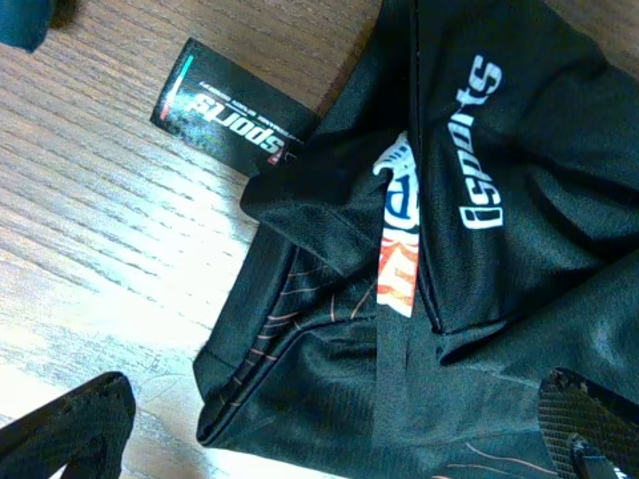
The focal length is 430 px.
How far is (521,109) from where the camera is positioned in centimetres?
14.0

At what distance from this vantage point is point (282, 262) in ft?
0.502

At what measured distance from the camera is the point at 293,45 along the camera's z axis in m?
0.136

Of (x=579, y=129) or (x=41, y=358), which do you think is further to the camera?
(x=41, y=358)

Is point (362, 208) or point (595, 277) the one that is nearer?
point (362, 208)

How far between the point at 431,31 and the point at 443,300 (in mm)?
85

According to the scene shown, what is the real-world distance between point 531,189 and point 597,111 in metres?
0.032

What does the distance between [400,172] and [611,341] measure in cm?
11.2

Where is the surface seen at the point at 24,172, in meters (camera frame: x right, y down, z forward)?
(-0.099, -0.023, 0.149)

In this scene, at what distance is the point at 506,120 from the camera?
140 millimetres

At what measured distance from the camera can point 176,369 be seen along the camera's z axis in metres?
0.174

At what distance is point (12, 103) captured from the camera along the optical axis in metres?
0.142

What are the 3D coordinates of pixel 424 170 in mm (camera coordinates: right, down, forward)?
(31, -20, 128)

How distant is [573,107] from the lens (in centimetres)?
13.8

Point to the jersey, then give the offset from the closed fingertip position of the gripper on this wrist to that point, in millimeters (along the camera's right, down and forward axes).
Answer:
[507, 240], offset (61, -34, 49)

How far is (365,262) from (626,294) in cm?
9.8

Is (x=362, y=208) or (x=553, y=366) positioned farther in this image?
(x=553, y=366)

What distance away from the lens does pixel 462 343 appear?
0.155 m
